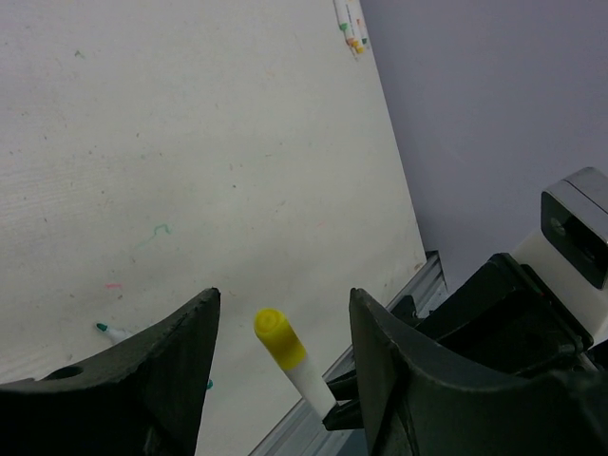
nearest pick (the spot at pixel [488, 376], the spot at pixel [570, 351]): spot at pixel [488, 376]
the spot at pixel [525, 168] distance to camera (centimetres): 67.8
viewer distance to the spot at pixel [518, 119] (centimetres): 66.4
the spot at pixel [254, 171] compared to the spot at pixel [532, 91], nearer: spot at pixel [254, 171]
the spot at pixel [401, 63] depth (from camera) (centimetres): 74.9
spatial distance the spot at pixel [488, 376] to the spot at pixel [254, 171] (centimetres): 37.2
